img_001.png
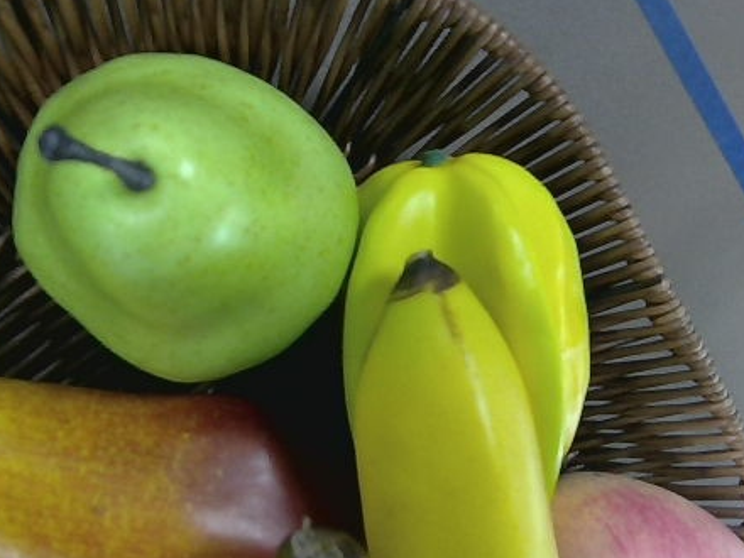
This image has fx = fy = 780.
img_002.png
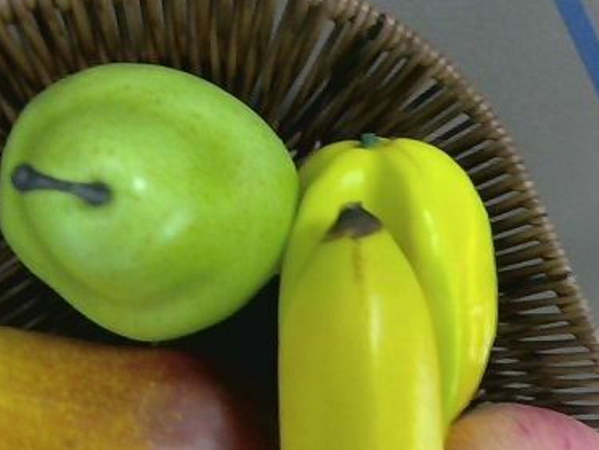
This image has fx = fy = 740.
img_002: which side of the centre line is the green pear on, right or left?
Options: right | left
left

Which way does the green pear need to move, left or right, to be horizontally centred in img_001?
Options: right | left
right

